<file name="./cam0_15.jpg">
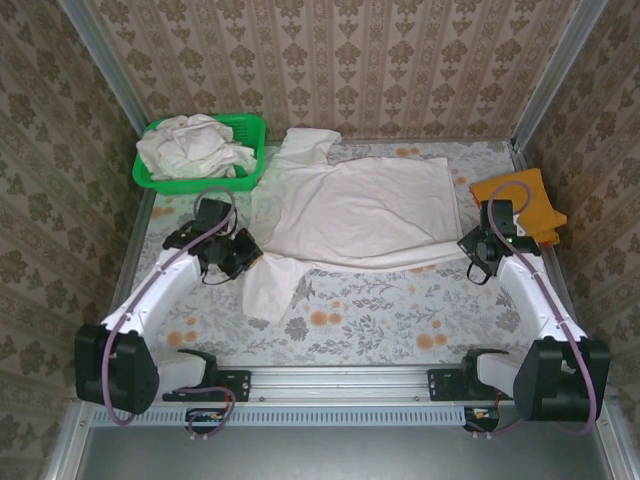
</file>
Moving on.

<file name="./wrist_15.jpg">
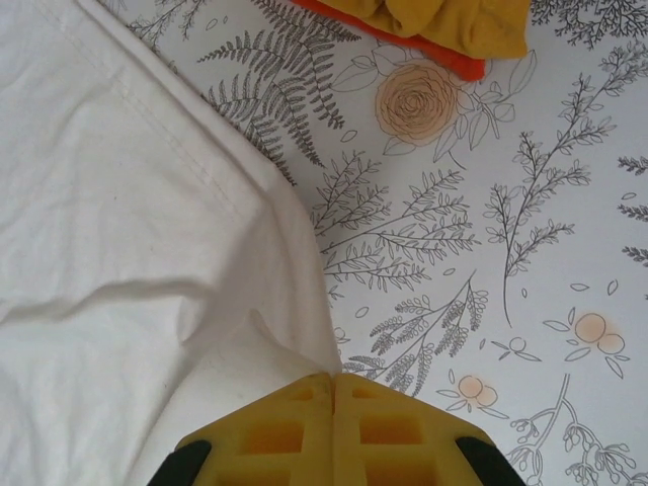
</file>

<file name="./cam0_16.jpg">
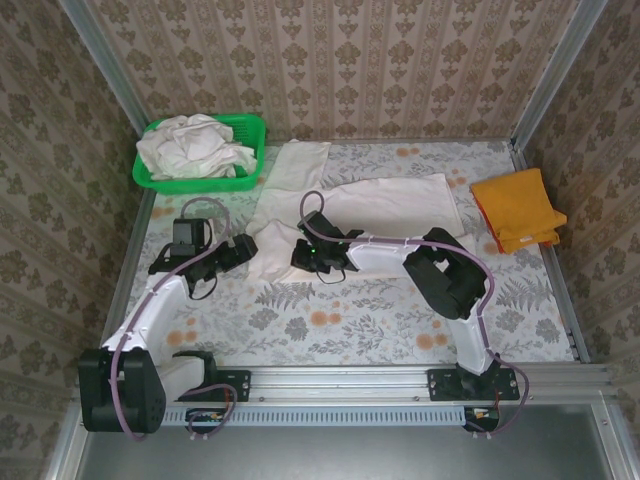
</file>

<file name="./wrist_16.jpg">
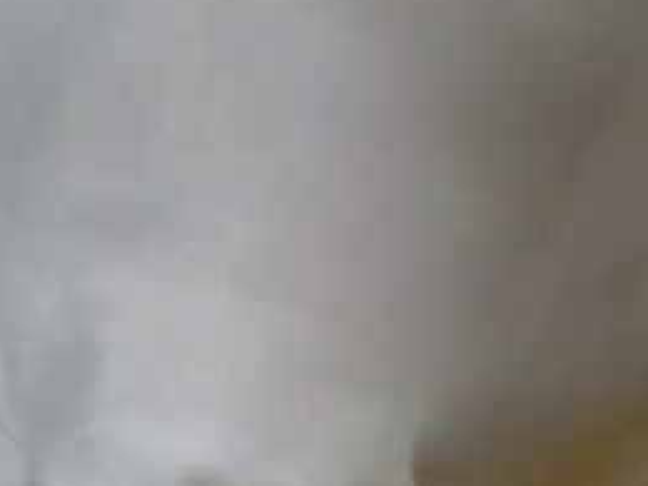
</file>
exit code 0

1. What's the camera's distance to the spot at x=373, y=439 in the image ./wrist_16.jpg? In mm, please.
Depth: 124 mm.
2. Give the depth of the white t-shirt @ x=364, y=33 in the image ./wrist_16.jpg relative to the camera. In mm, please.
Roughly 112 mm from the viewpoint.
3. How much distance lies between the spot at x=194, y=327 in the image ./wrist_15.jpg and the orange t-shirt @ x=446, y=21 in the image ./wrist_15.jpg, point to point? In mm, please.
Just about 197 mm.
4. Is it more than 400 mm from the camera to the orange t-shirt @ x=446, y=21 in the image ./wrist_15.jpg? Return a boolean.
false
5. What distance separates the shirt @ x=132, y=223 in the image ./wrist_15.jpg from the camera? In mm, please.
245 mm, roughly.
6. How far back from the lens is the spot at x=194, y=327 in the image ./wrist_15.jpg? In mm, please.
Roughly 226 mm.
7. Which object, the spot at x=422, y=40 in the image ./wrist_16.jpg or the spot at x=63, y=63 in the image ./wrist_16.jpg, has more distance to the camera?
It would be the spot at x=63, y=63 in the image ./wrist_16.jpg.
